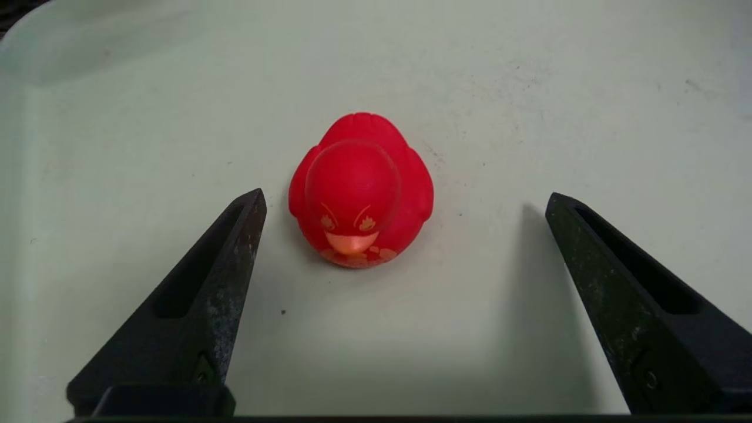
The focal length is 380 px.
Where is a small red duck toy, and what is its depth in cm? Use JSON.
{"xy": [361, 185], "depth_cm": 9.5}
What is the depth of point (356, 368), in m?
0.115
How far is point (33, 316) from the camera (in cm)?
12.7
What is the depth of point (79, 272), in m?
0.133
